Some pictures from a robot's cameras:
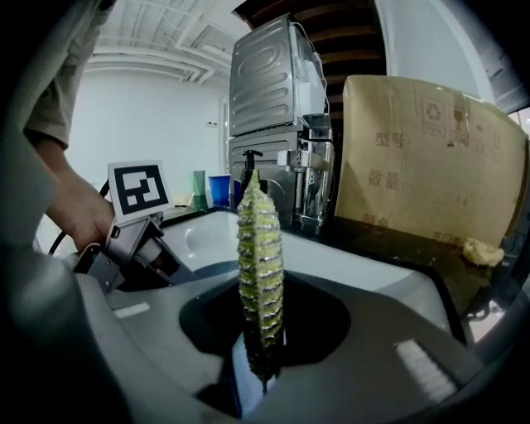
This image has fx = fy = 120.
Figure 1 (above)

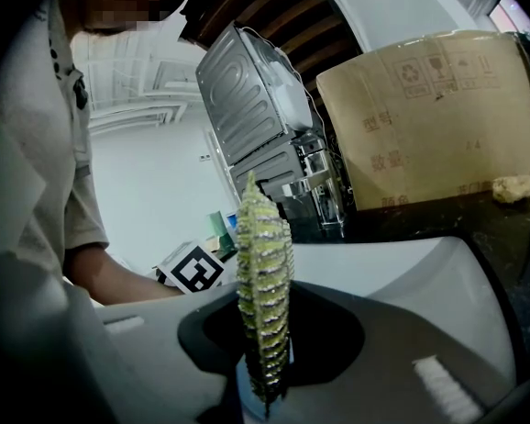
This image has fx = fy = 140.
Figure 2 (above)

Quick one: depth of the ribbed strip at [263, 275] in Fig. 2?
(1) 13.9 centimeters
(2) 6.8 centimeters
(2)
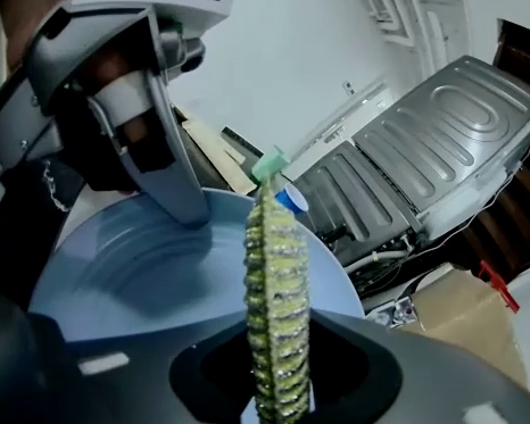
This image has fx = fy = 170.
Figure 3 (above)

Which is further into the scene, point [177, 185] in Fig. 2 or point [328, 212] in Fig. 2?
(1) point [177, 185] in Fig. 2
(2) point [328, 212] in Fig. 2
(1)
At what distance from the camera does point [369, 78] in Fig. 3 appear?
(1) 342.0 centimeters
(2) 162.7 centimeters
(2)
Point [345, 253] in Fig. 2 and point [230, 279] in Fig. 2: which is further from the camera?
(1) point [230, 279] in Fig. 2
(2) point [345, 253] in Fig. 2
(1)
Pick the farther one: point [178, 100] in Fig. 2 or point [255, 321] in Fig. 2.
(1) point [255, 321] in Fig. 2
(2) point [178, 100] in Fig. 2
(2)
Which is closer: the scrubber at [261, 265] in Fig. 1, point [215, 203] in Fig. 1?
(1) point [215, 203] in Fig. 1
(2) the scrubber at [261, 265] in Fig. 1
(2)
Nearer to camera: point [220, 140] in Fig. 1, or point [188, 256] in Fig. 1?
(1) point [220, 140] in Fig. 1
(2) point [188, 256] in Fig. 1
(2)
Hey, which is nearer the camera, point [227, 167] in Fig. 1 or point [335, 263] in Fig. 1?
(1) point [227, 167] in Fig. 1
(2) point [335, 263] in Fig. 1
(2)
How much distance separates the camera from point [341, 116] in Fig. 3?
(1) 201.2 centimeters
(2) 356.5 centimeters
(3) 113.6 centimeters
(1)
